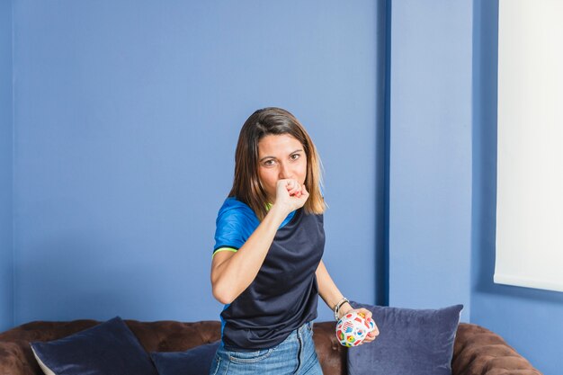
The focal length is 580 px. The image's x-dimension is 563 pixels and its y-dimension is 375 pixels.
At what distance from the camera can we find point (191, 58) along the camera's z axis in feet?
10.4

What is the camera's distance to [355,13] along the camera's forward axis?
10.8ft

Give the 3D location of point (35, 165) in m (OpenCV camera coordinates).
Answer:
(-1.32, -0.12, 3.09)

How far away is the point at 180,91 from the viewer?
3168 mm

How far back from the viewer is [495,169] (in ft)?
10.2

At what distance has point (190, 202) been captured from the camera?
125 inches

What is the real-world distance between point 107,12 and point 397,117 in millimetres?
1680

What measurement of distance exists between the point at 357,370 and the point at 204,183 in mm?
1275

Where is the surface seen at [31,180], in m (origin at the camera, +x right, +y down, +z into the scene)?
(-1.34, -0.04, 3.08)

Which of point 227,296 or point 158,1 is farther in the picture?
point 158,1

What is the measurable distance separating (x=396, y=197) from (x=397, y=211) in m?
0.08

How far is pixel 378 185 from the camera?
329cm

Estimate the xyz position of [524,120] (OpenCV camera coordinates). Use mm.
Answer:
(1228, -336, 2906)

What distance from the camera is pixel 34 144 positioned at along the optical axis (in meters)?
3.09

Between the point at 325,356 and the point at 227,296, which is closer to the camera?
the point at 227,296

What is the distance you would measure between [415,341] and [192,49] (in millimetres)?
1913

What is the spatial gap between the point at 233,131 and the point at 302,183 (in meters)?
1.61

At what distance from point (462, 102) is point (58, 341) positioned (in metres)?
2.37

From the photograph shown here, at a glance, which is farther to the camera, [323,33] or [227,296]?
[323,33]

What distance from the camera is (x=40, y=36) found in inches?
122

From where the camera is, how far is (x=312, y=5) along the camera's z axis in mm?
3248
